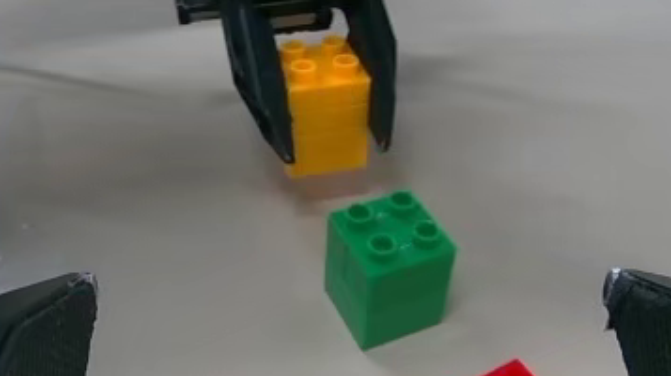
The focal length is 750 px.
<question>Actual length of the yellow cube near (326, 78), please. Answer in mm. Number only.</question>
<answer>50</answer>
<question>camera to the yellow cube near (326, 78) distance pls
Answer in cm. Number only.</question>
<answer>27.0</answer>
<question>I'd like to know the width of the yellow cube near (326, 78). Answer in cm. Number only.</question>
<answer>3.0</answer>
